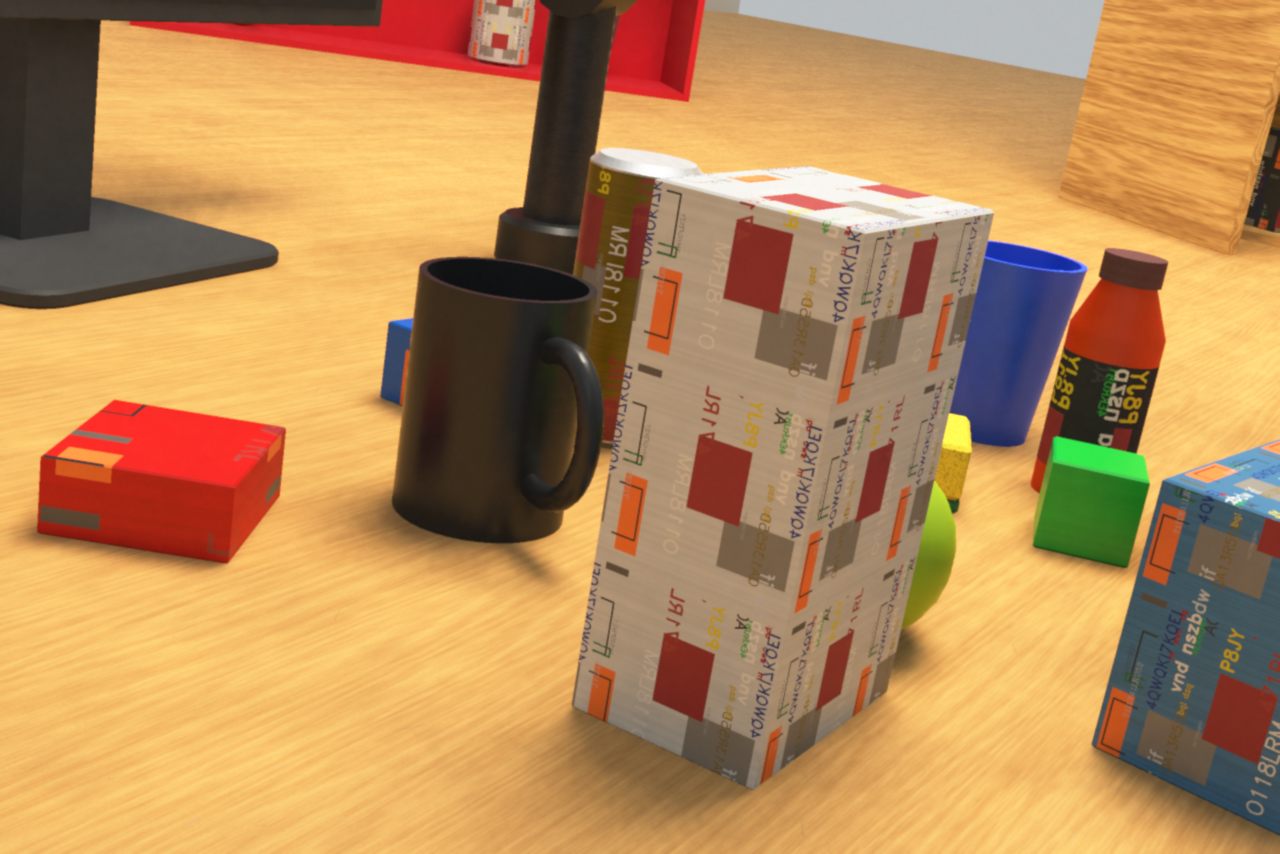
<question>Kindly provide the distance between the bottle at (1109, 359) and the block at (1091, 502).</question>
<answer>Around 0.090m</answer>
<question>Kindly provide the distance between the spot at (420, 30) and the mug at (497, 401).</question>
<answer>Around 1.917m</answer>
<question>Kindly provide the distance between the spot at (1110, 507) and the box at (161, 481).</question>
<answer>Around 0.398m</answer>
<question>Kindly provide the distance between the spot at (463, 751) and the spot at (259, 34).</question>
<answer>Around 1.936m</answer>
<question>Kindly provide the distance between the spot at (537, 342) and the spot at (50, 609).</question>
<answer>Around 0.195m</answer>
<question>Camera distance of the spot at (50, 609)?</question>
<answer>Around 0.508m</answer>
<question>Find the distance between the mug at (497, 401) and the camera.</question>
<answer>Around 0.599m</answer>
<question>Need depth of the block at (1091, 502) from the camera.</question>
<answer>Around 0.700m</answer>
